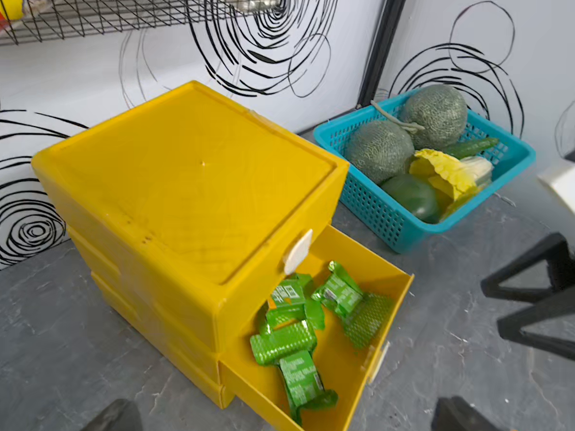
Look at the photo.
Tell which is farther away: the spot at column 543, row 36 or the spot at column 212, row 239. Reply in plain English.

The spot at column 543, row 36 is more distant.

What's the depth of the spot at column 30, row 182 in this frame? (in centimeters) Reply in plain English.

It's about 43.3 centimeters away.

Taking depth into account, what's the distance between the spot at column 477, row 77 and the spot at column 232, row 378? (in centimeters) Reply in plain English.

Somewhere around 71.2 centimeters.

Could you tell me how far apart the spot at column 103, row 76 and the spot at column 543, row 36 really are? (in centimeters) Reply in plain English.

roughly 71.2 centimeters

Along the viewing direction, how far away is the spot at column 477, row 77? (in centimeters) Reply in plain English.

67.4 centimeters, roughly.

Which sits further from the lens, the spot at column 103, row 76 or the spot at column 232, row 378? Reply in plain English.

My answer is the spot at column 103, row 76.

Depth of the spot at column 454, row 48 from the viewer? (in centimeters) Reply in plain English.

Looks like 68.4 centimeters.

